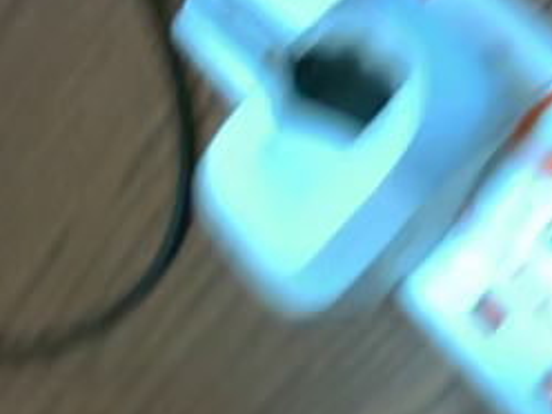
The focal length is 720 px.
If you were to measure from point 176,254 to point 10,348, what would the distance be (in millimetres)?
83

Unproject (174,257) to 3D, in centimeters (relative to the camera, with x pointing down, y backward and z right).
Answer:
(1.7, -23.6, -3.2)

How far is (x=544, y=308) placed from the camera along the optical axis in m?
0.150

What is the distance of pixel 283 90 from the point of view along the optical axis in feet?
0.490

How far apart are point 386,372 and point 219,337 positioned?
57 millimetres

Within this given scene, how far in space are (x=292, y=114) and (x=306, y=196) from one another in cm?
1.7

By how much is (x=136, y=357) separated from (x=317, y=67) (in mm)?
133

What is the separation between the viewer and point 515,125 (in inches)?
6.23

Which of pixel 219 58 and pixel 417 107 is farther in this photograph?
pixel 219 58

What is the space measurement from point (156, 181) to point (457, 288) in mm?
118

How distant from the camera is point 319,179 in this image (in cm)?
14.5

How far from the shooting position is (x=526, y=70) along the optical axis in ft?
0.533

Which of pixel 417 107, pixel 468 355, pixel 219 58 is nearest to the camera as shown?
pixel 417 107

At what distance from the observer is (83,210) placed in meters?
0.260

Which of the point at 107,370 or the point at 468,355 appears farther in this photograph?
the point at 107,370

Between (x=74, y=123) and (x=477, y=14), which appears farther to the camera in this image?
(x=74, y=123)

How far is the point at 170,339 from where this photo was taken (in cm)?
23.4

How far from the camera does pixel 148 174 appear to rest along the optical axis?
0.807 feet

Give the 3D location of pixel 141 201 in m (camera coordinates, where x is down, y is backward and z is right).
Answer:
(-0.001, -0.246, -0.044)

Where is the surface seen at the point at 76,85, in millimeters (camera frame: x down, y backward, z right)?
(-42, -267, -69)

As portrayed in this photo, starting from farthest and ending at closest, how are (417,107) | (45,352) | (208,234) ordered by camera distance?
(45,352), (208,234), (417,107)

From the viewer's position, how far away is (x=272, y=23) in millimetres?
196

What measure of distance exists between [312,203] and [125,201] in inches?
4.68
